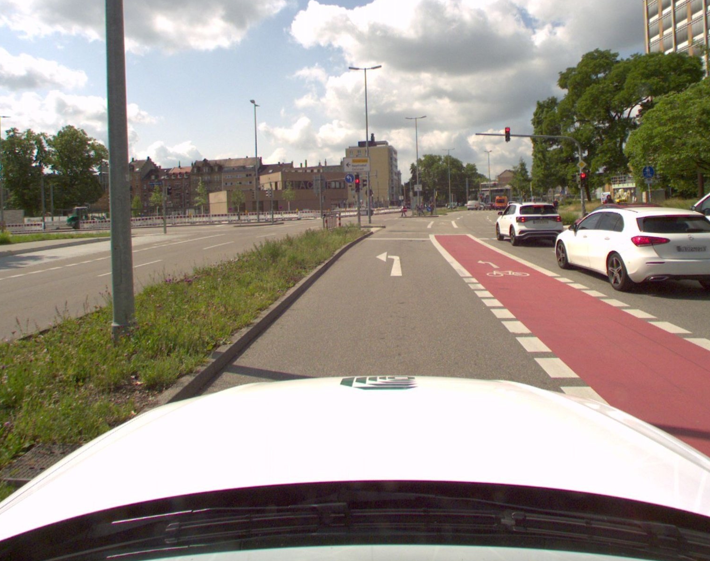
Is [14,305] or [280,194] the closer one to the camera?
[14,305]

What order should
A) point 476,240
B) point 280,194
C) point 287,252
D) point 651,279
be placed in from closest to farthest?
point 651,279, point 287,252, point 476,240, point 280,194

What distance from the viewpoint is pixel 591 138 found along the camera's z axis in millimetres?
52016

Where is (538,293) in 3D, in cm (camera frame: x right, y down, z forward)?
(308, 20, 766)

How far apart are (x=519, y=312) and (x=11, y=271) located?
15.0m

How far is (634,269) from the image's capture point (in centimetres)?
741

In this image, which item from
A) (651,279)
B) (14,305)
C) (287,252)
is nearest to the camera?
(651,279)

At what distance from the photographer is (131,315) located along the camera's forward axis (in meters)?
5.08

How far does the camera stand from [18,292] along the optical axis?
9.67 meters

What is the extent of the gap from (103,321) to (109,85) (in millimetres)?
2465

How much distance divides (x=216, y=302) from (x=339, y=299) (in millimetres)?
2023

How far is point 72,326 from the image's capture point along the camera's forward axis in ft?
18.0

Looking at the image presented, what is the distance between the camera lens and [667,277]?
7247 mm

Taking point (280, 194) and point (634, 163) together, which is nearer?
point (634, 163)

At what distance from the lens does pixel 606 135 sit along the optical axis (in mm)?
51002

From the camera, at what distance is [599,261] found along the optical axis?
28.1 ft

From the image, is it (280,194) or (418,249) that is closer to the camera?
(418,249)

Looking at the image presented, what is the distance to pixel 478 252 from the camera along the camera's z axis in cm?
1430

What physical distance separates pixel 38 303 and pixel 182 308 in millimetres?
4051

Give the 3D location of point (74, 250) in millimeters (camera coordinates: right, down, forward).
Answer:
(-11737, -1323, 19689)

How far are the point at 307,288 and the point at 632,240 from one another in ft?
18.5

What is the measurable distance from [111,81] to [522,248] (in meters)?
13.6

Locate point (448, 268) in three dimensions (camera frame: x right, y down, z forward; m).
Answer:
(2.23, -0.32, 10.77)
